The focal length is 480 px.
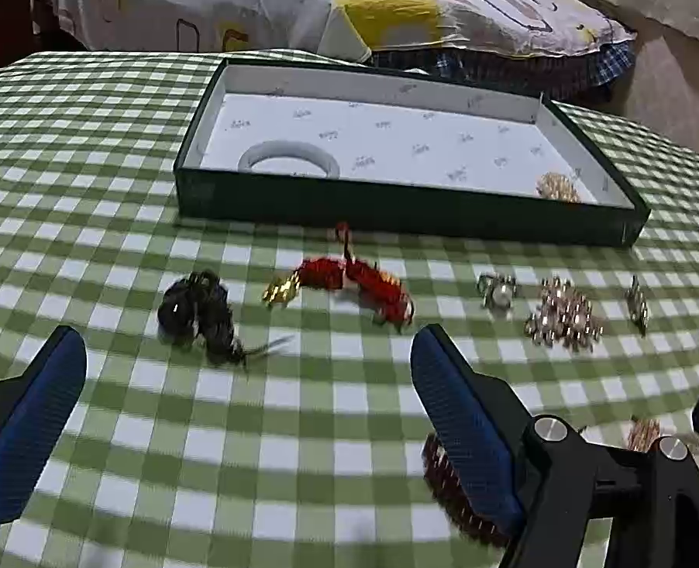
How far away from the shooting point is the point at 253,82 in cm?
40.2

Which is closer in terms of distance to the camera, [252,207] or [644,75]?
[252,207]

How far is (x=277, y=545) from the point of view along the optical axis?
0.146m

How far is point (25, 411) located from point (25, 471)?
12 millimetres

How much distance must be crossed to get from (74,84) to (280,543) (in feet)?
1.482

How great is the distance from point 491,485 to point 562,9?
150.1 centimetres

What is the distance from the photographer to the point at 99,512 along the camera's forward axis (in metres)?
0.138

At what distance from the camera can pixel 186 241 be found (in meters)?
0.251

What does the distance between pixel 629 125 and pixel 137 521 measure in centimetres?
73.6

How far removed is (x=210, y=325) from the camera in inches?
7.84

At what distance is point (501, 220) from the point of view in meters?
0.284

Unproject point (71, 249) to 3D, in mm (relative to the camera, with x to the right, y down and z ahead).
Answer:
(-150, -15, 228)

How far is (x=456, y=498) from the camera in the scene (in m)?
0.169

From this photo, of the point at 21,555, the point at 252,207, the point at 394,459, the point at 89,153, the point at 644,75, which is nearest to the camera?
the point at 21,555

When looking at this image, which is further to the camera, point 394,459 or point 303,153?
point 303,153

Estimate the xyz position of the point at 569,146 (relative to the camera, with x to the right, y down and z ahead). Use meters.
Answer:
(0.207, -0.115, 0.394)

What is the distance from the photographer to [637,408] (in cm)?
21.1

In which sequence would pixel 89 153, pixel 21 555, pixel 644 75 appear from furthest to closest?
pixel 644 75 → pixel 89 153 → pixel 21 555

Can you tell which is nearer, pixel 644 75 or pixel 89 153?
pixel 89 153

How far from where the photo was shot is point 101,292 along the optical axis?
0.212 metres

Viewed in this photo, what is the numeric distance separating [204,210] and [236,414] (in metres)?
0.130

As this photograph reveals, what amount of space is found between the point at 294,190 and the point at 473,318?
0.118m

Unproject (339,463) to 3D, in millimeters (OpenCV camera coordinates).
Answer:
(-2, 69, 175)
